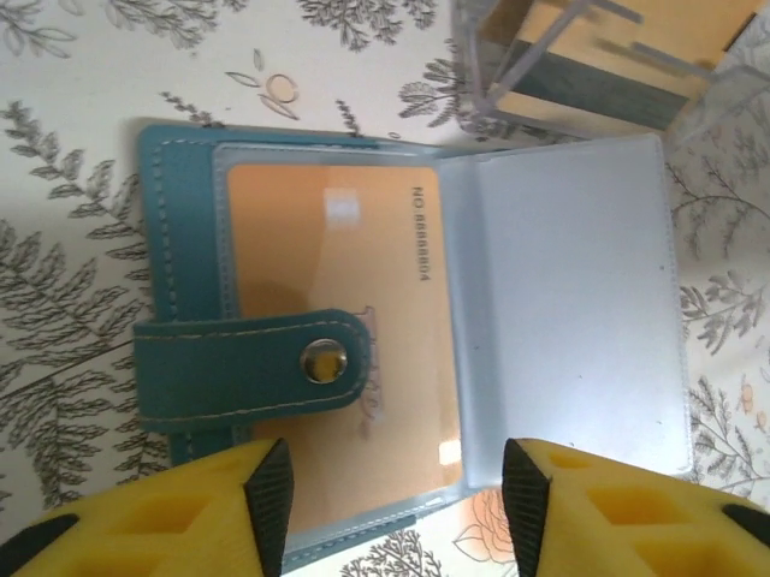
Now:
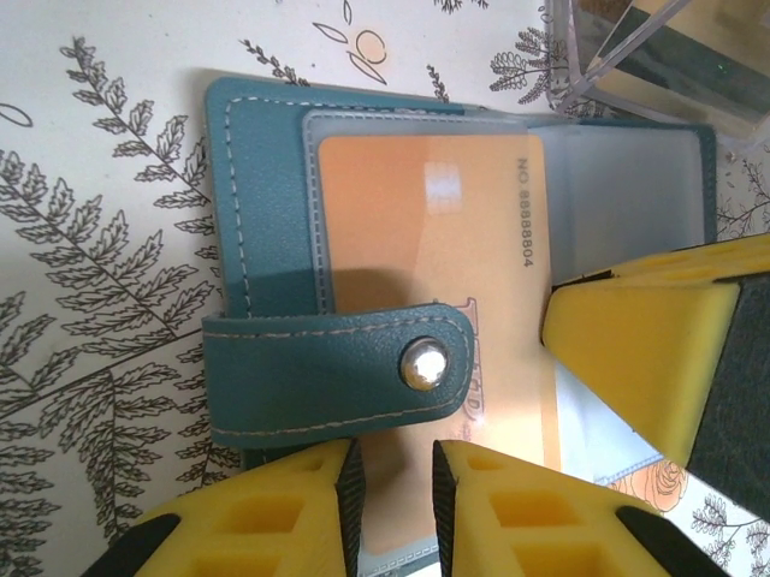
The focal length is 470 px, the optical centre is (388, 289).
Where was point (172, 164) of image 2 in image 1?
[101, 202]
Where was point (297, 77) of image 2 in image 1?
[213, 120]
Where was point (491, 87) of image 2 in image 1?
[400, 114]
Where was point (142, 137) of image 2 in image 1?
[74, 181]
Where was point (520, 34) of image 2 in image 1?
[427, 65]
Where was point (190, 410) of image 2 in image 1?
[125, 409]
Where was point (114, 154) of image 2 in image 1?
[49, 197]
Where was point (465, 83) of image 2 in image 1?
[374, 113]
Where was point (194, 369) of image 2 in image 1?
[128, 374]
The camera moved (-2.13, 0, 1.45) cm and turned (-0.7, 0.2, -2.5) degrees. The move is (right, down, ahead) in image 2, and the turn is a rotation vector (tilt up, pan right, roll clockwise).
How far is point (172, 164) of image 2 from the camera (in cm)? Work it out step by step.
Same point in image 1: (101, 202)
Lens distortion: small
Without the rotation = (101, 202) rotated by (0.7, -0.2, 2.5) degrees = (102, 183)
Parallax in x = 102 - 172 = -70 px
Pixels from centre = 102 - 388 = -286 px
Depth = (focal length * move right - pixels from centre * move ahead) / parallax = (470 * (-2.13) - (-286) * 1.45) / (-70) = (-1001.1 - (-414.7)) / (-70) = -586.4 / (-70) = 8.4 cm
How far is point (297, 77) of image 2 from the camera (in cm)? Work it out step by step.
Same point in image 1: (213, 120)
Lens distortion: small
Without the rotation = (213, 120) rotated by (0.7, -0.2, 2.5) degrees = (218, 106)
Parallax in x = 218 - 297 = -79 px
Pixels from centre = 218 - 388 = -170 px
Depth = (focal length * move right - pixels from centre * move ahead) / parallax = (470 * (-2.13) - (-170) * 1.45) / (-79) = (-1001.1 - (-246.5)) / (-79) = -754.6 / (-79) = 9.6 cm
